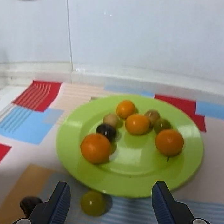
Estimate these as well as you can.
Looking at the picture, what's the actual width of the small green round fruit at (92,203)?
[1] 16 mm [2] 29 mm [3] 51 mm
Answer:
[2] 29 mm
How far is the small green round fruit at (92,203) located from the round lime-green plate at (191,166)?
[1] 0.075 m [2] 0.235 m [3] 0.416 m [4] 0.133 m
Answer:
[4] 0.133 m
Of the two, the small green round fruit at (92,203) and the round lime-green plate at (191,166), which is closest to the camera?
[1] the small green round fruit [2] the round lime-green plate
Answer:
[1] the small green round fruit
